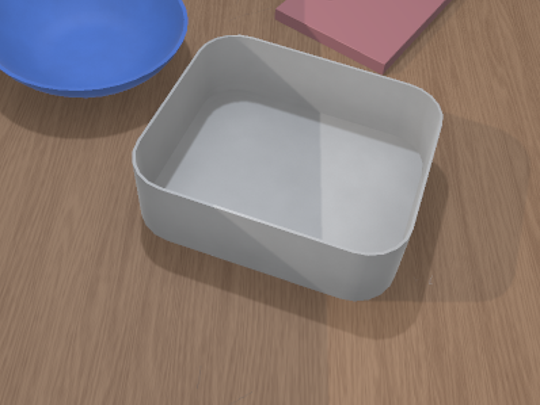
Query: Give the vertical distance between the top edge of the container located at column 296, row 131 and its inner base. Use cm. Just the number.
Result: 5.5
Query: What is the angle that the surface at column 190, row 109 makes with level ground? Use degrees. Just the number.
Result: 89
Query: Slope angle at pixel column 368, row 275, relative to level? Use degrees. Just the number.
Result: 90
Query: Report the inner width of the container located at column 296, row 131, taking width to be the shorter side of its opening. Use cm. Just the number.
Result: 15.1
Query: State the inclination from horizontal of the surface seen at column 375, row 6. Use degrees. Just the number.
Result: 0
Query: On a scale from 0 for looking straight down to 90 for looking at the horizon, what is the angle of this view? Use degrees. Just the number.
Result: 36
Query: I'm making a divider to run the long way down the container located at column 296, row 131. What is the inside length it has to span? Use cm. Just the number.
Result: 17.9
